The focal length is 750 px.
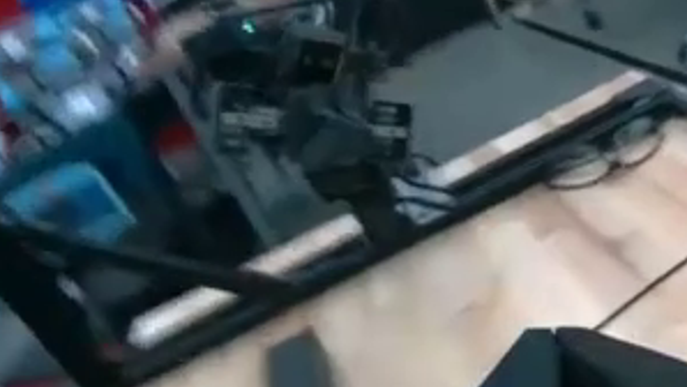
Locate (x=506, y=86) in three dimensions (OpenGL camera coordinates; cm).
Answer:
(88.1, 58.0, -397.0)

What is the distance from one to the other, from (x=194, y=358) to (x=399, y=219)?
28.0cm

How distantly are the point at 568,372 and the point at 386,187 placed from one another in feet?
2.52

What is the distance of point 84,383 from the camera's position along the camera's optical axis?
2.861 ft

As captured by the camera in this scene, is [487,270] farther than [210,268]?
No

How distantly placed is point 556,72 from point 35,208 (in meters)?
2.48

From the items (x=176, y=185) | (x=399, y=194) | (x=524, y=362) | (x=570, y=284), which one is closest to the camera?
(x=524, y=362)

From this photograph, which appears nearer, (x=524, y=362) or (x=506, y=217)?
(x=524, y=362)

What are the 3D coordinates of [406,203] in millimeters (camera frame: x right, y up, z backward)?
(78, -13, -899)

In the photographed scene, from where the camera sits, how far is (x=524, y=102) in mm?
3641

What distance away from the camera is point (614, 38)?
3829 mm

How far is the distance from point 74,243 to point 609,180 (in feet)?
1.86

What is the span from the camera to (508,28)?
494.2 cm

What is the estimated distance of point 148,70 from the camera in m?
2.73

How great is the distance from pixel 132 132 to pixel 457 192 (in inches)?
80.82

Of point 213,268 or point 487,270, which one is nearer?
point 487,270

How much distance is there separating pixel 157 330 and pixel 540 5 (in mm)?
4492

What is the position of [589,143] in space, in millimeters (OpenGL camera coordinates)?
(289, 59, -848)

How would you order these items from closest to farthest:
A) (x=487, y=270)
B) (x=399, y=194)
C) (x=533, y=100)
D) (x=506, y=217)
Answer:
(x=487, y=270), (x=506, y=217), (x=399, y=194), (x=533, y=100)

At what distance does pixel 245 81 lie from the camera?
69.7 cm

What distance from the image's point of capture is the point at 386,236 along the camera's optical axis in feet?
2.87

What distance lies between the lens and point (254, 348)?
2.741ft

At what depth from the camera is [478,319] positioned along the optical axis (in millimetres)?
672
